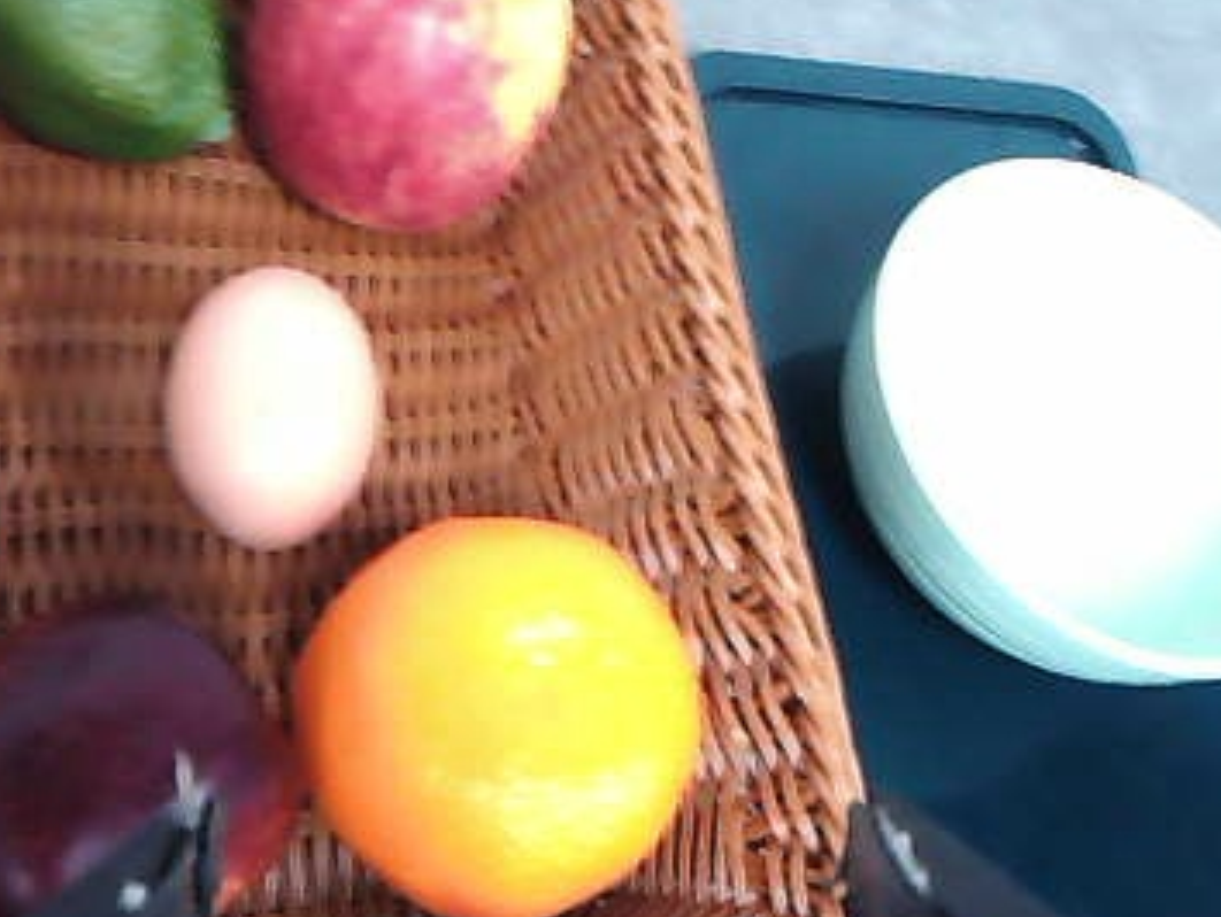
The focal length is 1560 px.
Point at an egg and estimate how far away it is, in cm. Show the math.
Position in the image: (270, 408)
Edges: (272, 267), (272, 549)
Size in pixels = 549 - 267 = 282 px
Actual size ≈ 5.9 cm
Distance from the camera = focal length * actual size / size in pixels = 1560 * 5.9 / 282 = 32.6 cm
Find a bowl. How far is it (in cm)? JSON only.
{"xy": [1108, 422], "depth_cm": 43.2}
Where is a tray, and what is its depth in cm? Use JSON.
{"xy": [1195, 835], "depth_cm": 40.7}
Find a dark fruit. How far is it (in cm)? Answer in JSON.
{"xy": [63, 763], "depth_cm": 24.9}
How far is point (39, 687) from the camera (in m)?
0.254
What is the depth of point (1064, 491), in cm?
42.7
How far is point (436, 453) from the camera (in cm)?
36.7
